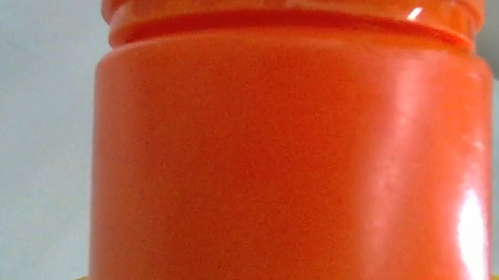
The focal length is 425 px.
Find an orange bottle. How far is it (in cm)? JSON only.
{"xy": [287, 184], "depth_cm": 5.0}
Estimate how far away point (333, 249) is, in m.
0.050
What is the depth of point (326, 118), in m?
0.050
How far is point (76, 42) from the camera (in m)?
0.377
